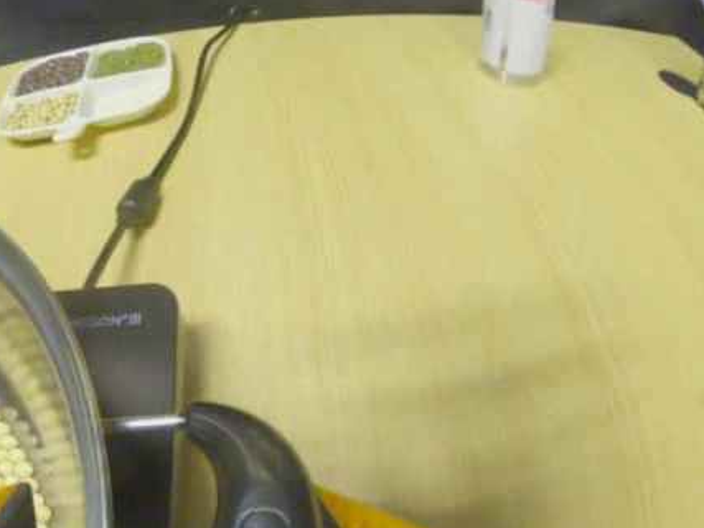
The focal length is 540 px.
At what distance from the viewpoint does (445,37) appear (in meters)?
0.505

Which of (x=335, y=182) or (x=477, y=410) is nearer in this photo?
(x=477, y=410)

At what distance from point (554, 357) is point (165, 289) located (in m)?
0.197

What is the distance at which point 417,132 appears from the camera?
381 mm

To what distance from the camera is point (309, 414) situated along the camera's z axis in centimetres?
23.1

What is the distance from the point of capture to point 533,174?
35.8 centimetres

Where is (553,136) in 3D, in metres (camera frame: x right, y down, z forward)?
(0.168, -0.112, 0.393)

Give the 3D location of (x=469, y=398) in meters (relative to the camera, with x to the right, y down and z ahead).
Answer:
(0.059, 0.070, 0.243)

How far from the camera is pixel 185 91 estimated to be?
40.8 cm

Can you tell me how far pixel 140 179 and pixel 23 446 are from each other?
218 millimetres

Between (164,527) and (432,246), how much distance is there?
22.1 cm

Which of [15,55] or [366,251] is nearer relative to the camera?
[366,251]

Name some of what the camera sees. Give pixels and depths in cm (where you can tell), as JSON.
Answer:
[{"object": "black cable", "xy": [165, 146]}, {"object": "black cooktop", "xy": [129, 368], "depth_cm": 17.8}]

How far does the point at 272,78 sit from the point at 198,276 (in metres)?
0.242

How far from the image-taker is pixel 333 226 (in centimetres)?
31.1

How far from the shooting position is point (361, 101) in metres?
0.407

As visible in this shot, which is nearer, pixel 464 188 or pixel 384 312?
pixel 384 312

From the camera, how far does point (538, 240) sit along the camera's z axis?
316 mm
